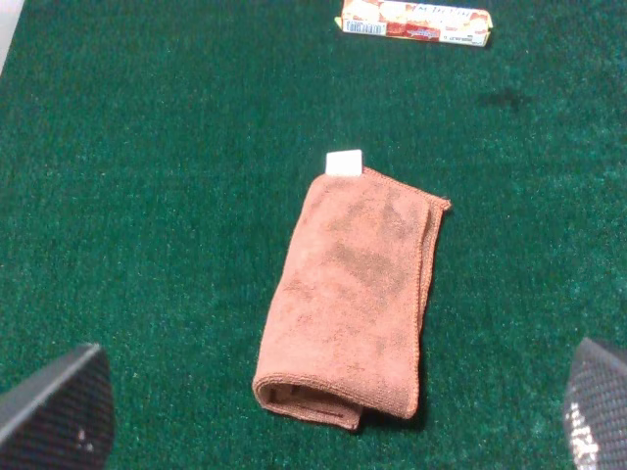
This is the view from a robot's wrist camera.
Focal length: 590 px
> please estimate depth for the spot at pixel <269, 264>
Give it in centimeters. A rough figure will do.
Somewhere near 42cm.
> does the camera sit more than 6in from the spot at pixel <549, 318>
yes
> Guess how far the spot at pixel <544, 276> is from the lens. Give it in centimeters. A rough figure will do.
Looks like 41cm.
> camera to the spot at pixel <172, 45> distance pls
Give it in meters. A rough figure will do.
0.54m, roughly.
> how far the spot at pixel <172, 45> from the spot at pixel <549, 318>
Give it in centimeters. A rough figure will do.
39cm
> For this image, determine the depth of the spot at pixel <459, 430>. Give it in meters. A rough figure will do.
Maybe 0.36m.
